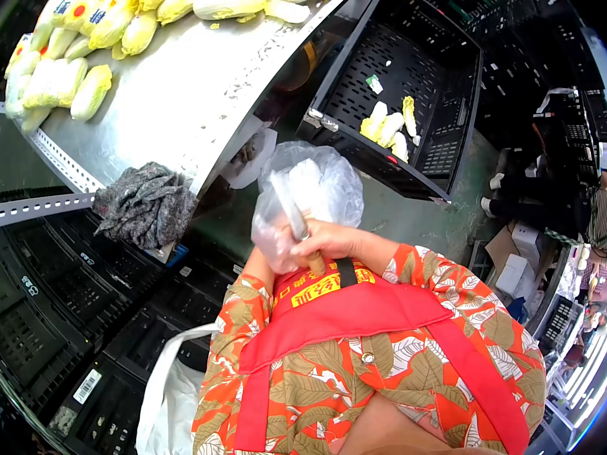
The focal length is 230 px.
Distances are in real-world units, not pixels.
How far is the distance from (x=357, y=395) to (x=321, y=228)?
0.24m

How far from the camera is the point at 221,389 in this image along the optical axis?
0.20 meters

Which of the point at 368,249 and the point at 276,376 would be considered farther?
the point at 368,249

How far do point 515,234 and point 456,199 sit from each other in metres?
0.50

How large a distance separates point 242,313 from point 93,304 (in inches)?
14.40

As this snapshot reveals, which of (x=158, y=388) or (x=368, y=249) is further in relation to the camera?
(x=368, y=249)

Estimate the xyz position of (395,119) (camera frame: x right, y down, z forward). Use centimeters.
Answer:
(27.7, -31.8, 60.4)

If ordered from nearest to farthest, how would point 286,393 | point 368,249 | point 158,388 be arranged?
point 286,393, point 158,388, point 368,249

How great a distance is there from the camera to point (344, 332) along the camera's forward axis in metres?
0.21

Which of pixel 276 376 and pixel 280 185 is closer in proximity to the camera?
pixel 276 376

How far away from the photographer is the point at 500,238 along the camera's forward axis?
106.5 cm

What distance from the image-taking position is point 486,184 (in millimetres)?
1212

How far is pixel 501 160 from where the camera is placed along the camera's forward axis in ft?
3.64

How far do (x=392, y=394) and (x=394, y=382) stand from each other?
25 mm

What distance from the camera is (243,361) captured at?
0.760 feet

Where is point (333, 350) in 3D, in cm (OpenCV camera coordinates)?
(3.1, 12.1, 20.8)

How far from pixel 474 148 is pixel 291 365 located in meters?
1.58

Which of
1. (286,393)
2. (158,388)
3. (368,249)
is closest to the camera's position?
(286,393)

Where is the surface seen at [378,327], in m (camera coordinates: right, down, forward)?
(0.075, 0.100, 0.210)

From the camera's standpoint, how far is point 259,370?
0.20 m

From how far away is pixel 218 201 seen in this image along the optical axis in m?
0.79

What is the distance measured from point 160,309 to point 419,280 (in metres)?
0.56

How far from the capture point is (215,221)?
106.8 cm
